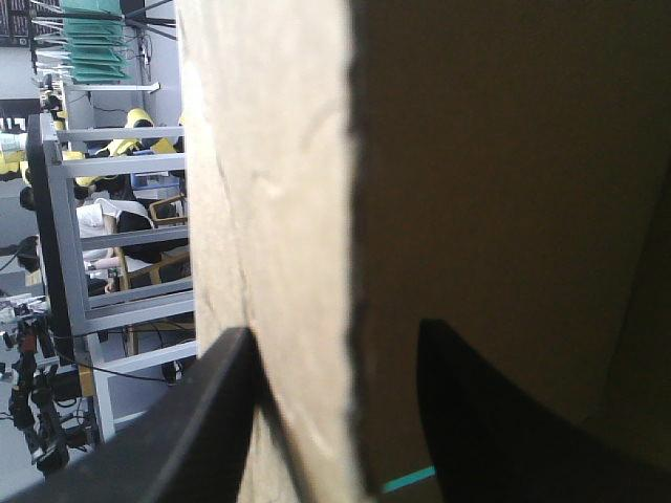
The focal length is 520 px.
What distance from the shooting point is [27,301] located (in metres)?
2.677

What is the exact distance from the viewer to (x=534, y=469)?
6.3cm

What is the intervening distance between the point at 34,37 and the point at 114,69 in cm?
59.1

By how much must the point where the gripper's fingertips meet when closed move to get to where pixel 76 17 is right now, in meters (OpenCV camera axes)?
(-1.683, -1.405, 3.329)

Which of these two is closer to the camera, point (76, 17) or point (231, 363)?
point (231, 363)

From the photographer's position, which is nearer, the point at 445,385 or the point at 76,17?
the point at 445,385

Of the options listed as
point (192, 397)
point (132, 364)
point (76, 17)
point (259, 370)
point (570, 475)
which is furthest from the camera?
point (76, 17)

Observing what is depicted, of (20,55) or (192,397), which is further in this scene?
(20,55)

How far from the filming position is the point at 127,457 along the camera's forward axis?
6.9 cm

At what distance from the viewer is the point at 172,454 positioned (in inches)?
2.75

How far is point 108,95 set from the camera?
4.266m

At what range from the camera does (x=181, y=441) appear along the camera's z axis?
0.073 meters

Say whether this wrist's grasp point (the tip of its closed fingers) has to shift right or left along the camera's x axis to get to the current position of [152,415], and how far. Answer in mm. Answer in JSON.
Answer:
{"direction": "left", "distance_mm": 29}

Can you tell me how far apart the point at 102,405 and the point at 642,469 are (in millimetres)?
3000

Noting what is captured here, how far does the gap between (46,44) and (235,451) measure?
4.320m

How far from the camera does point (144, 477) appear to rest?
64 millimetres

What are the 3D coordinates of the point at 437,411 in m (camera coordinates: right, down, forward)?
(0.021, 0.036, 0.101)

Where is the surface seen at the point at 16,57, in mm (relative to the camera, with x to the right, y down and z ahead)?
(-2288, -1226, 3804)

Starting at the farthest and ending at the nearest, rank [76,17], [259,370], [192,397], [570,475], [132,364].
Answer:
[76,17]
[132,364]
[259,370]
[192,397]
[570,475]

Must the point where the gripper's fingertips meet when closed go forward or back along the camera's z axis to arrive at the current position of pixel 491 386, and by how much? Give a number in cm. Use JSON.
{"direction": "back", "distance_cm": 3.3}

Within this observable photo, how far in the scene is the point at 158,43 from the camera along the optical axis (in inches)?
151.99

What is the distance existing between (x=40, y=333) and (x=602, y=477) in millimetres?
2969

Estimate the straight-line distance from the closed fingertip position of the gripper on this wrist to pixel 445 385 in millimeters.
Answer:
31

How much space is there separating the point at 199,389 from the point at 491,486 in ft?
0.157

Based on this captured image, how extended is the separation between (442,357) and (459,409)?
0.012 metres

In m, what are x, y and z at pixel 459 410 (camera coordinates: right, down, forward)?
(0.021, 0.031, 0.088)

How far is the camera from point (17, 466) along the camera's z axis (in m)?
3.351
